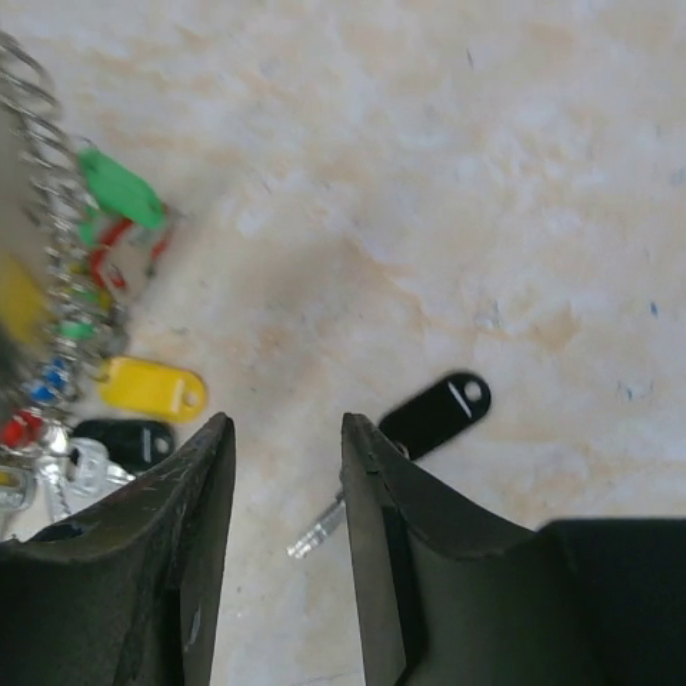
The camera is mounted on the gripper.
Operator: Imagine a barrier running down the right edge of the frame. Which would be nearer to it sideways, the yellow tag @ <145, 386> or the black-tagged key @ <453, 403>? Return JSON.
Robot: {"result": "the black-tagged key"}
Operator: Suppose the yellow tag @ <145, 386> is moved to where the black-tagged key @ <453, 403> now sits. Which way does it go in the image, right or left? Return JSON.
Robot: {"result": "right"}
